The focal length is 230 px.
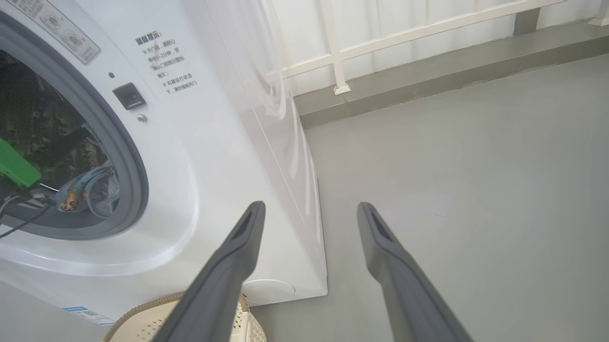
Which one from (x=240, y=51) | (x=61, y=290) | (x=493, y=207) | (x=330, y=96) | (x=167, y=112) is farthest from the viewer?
(x=330, y=96)

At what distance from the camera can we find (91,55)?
200mm

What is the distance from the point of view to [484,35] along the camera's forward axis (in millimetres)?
1051

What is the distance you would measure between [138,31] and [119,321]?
50.5cm

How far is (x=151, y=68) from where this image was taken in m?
0.191

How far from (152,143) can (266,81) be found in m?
0.199

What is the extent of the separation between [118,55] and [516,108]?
42.30 inches

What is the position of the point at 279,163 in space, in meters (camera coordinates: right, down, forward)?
(-0.033, -0.036, 0.333)

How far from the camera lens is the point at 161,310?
446 mm

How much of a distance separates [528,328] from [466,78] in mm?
957

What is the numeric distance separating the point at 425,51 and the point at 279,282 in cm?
123.7

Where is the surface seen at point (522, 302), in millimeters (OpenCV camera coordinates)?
(381, 199, 383)

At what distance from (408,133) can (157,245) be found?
0.832 m

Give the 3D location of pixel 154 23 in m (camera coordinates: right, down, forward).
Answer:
(-0.111, -0.124, 0.171)

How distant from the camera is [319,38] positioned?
1.027 meters

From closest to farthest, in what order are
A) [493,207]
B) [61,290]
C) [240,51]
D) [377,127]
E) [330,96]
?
[240,51]
[61,290]
[493,207]
[377,127]
[330,96]

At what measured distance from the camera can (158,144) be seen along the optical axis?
25.9 cm

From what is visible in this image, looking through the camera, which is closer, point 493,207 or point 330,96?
point 493,207

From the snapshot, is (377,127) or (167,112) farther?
(377,127)

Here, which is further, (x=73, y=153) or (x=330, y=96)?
(x=330, y=96)

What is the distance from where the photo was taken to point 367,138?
90.0 cm

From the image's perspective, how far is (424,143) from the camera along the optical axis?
780 millimetres

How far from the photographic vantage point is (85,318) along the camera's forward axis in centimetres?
54.5
